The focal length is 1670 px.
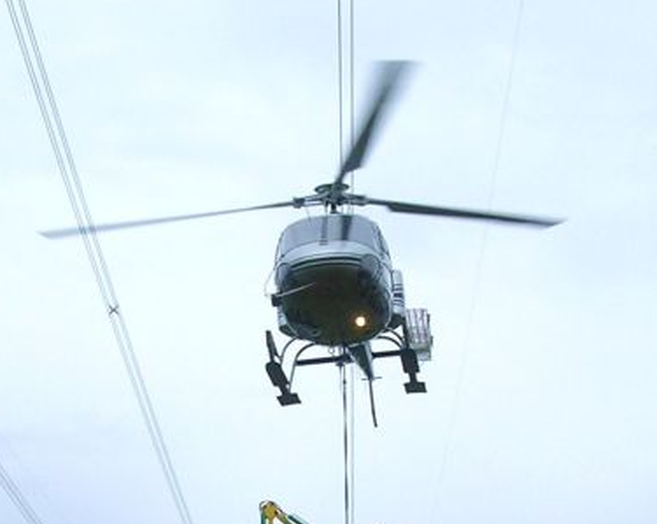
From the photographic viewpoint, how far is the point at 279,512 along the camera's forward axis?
35.1m

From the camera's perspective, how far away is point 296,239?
2904 centimetres

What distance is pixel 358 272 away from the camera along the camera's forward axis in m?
28.5

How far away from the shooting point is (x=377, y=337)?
31.2 metres

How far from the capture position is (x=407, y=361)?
3288 centimetres

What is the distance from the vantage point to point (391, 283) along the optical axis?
100ft

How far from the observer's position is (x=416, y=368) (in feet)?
108

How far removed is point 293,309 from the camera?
29.1 metres
